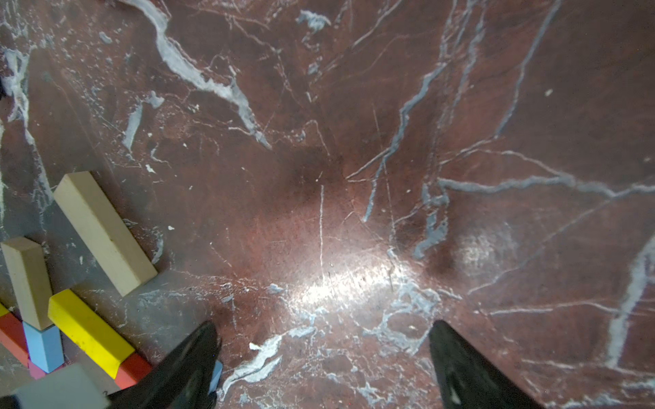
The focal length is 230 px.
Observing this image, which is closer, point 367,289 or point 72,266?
point 367,289

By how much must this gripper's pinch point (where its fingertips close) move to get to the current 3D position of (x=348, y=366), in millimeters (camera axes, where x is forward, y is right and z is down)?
(55, 16, 50)

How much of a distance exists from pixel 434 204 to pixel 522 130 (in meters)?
0.043

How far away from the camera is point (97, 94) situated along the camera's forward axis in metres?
0.155

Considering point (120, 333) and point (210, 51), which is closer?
point (210, 51)

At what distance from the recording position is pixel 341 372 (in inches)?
6.01

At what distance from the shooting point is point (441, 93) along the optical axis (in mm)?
98

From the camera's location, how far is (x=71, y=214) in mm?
173

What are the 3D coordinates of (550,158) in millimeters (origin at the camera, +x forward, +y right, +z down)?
(92, 92, -16)

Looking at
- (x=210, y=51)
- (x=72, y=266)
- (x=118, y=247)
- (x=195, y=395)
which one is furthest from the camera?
(x=72, y=266)

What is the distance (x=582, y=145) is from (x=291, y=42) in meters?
0.128

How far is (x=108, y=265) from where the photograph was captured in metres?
0.174

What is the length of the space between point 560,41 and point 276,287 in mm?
172

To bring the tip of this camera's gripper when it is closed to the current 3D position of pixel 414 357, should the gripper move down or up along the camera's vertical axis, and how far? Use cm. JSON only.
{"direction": "down", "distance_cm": 3.4}

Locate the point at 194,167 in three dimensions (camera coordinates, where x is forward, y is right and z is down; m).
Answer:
(0.146, -0.081, -0.020)

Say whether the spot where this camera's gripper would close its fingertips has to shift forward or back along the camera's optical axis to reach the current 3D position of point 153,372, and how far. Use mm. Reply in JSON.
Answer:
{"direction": "back", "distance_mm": 28}

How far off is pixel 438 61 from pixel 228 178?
0.401 ft

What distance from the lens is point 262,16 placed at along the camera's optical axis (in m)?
0.111

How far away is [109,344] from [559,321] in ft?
1.090

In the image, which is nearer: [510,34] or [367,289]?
[510,34]

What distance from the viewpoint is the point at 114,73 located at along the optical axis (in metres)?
0.146

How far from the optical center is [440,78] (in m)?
0.096

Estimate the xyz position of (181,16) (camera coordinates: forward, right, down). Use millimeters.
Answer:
(123, -76, -92)

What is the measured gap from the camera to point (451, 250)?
11.3cm

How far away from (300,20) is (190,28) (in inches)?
2.49

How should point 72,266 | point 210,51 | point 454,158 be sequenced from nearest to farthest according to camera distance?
1. point 454,158
2. point 210,51
3. point 72,266

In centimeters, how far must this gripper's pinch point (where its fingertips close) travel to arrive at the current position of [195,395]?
5.0
